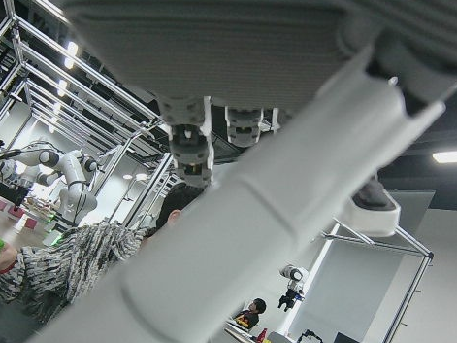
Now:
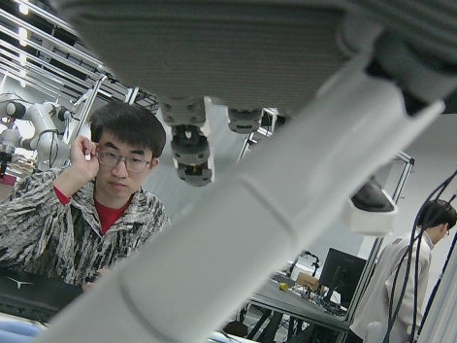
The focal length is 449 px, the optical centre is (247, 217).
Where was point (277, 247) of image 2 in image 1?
moved
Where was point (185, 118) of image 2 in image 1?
on the gripper
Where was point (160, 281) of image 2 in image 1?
moved
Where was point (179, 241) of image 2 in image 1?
moved
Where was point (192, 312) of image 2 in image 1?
moved
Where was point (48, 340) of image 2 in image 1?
on the gripper
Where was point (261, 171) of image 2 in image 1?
moved
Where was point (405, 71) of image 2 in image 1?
on the gripper
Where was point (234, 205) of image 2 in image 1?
moved
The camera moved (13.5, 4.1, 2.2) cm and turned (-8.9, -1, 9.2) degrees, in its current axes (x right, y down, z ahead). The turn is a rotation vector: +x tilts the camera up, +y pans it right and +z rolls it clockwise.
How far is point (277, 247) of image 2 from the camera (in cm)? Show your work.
Same point in image 1: it moved, so can't triangulate
Depth by eye ≈ 6.9 cm
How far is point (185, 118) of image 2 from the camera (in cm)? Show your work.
Same point in image 1: it moves with the camera, so can't triangulate
Depth by eye ≈ 13.7 cm
